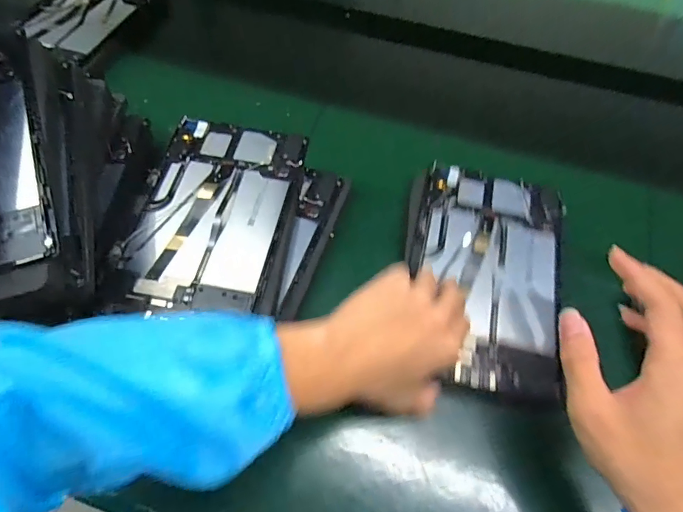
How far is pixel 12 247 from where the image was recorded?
0.951 ft

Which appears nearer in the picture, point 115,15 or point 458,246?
point 458,246

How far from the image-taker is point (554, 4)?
43.19 inches

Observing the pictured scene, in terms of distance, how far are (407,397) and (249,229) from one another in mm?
215

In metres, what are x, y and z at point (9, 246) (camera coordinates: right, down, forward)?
(-0.230, -0.006, 0.290)

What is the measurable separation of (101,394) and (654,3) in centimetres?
142.6

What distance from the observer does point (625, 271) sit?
0.294 metres

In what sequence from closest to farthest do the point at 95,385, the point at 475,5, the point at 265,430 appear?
the point at 95,385 → the point at 265,430 → the point at 475,5

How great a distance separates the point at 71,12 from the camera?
631 mm

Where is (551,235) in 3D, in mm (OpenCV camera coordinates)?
(222, -22, 443)

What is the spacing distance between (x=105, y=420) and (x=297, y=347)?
11.2 cm

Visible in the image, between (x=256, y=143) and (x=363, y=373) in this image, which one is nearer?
(x=363, y=373)

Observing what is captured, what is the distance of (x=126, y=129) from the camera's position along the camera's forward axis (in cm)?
44.1

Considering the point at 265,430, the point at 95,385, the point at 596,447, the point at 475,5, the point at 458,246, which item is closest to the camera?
the point at 95,385

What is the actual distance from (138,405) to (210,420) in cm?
3.8

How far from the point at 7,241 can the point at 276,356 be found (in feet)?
0.678

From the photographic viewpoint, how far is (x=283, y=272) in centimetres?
40.8

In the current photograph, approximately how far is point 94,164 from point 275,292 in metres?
0.205

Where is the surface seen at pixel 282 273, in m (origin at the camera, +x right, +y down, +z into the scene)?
(-0.057, 0.017, 0.407)

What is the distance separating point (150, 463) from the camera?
0.226m

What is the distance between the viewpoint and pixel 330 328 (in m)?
0.285

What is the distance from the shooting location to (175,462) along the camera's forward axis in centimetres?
23.2

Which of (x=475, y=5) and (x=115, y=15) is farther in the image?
(x=475, y=5)
